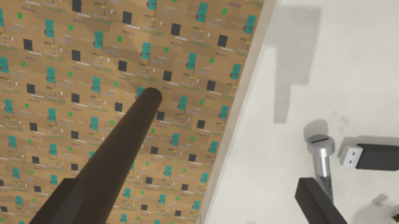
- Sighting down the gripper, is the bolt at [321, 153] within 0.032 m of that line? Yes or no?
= No.
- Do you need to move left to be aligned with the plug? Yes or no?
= No.
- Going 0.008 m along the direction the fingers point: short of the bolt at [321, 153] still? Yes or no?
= Yes.
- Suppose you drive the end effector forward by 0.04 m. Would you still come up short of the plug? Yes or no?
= No.
